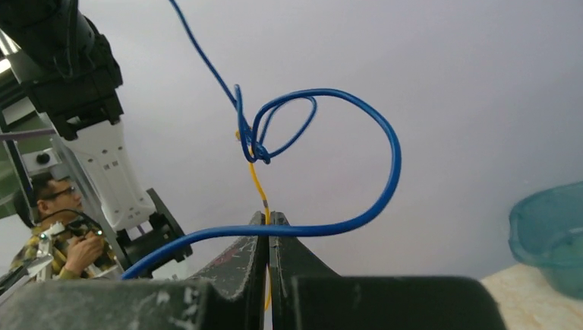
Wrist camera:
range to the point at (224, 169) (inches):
26
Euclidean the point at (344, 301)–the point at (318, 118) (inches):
24
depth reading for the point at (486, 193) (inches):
25
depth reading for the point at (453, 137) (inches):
25
